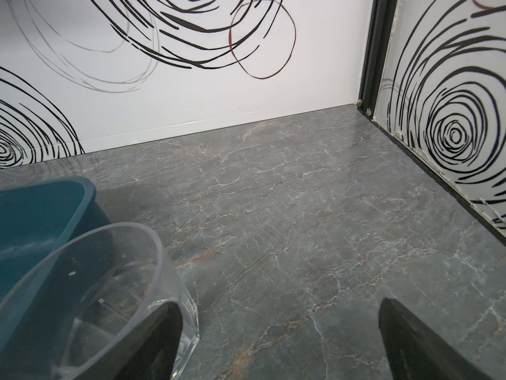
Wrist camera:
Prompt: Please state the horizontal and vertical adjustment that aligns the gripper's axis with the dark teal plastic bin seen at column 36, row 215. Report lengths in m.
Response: To center the dark teal plastic bin seen at column 36, row 215 on the tool axis, the gripper moves 0.264 meters to the left and 0.042 meters down.

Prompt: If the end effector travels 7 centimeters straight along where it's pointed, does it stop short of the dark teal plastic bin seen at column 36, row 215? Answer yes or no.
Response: Yes.

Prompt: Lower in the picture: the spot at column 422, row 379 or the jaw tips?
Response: The spot at column 422, row 379 is lower in the picture.

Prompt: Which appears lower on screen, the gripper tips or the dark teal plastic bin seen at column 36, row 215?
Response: The gripper tips are lower in the picture.

